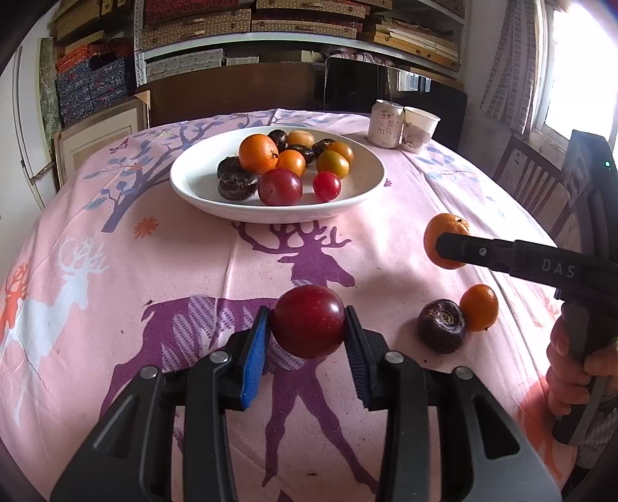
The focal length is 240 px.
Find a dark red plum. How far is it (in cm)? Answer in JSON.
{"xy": [308, 326], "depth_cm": 10.6}
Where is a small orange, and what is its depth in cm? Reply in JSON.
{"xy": [479, 306], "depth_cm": 13.4}
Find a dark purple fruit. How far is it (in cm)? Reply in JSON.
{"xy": [441, 325], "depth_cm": 13.3}
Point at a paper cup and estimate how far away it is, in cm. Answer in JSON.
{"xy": [418, 128], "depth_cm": 36.1}
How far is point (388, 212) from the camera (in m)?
0.251
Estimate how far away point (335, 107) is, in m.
0.989
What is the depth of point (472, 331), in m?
0.147
